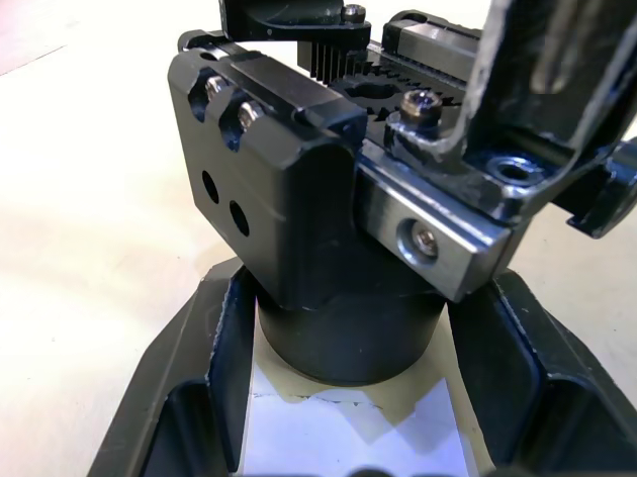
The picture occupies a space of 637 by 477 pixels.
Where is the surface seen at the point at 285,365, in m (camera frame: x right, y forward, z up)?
(-0.008, 0.095, -0.030)

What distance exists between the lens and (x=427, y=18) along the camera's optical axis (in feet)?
0.25

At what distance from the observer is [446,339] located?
101 millimetres

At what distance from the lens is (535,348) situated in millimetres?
60

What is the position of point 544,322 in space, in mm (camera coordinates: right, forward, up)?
(37, 64, -14)

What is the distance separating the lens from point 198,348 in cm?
6.2

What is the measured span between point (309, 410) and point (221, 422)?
0.03 metres

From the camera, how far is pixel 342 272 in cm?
6.2

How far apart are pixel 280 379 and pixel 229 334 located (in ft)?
0.11

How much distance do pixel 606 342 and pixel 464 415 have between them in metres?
0.05

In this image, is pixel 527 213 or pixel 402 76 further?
pixel 402 76

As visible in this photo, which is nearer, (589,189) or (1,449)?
(589,189)

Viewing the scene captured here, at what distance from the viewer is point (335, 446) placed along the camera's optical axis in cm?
8.4

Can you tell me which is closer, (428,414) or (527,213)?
(527,213)

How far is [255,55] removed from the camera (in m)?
0.07

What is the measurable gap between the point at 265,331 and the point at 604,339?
0.09 meters

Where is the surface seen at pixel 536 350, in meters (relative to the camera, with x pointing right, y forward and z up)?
(0.033, 0.060, -0.017)

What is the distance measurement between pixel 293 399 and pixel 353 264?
0.148 ft

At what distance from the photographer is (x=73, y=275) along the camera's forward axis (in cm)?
11.0

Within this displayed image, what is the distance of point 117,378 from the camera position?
9.0 cm
